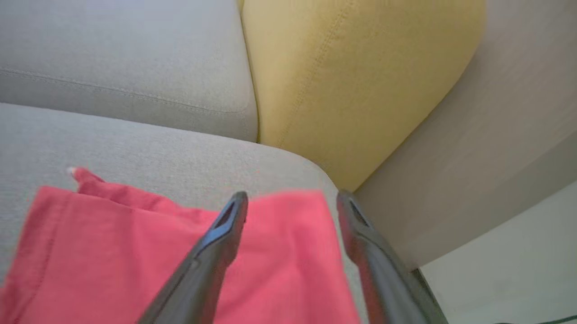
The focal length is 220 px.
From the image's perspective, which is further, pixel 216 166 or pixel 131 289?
pixel 216 166

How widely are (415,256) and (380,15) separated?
1.660 ft

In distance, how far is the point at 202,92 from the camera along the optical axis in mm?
412

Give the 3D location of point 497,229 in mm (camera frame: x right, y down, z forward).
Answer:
(415, 98, 424)

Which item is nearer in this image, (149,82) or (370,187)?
(149,82)

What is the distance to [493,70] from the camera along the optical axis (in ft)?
1.22

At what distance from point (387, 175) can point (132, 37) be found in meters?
0.62

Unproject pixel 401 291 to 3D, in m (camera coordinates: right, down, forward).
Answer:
(0.031, 0.031, 0.061)

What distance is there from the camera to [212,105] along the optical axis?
41.5 cm

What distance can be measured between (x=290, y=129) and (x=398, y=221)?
1.101 feet

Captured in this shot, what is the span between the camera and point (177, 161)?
0.25 meters

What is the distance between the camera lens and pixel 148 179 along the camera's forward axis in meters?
0.22

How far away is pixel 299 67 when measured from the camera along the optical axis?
0.38 meters

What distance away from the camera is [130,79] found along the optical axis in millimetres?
356

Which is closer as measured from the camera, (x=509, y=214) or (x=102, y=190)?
(x=102, y=190)

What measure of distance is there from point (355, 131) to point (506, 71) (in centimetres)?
26.7

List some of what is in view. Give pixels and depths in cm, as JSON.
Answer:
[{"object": "flat red garment", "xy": [113, 252], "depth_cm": 14.9}]

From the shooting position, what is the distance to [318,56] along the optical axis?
13.70 inches
